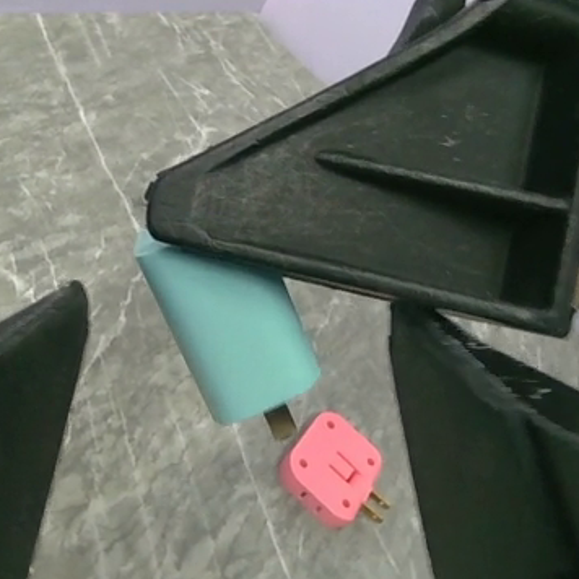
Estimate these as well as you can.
<question>When shrinking the frame from the left edge only, which survives the crop longest, the pink plug at (335, 467) or the teal plug at (228, 339)?</question>
<answer>the pink plug</answer>
<question>To close the horizontal gap between the pink plug at (335, 467) and the gripper by moving only the pink plug at (335, 467), should it be shifted right or left?</question>
<answer>left</answer>
<question>With focus locked on the pink plug at (335, 467), does the teal plug at (228, 339) sit in front of the focus or behind the focus?</question>
<answer>in front of the focus</answer>
